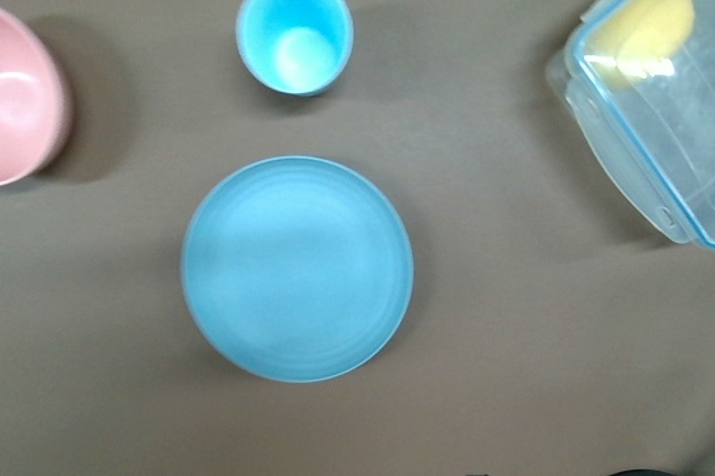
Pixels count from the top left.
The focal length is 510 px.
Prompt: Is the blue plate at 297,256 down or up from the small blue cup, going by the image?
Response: down

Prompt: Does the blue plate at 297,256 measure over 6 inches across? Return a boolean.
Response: true

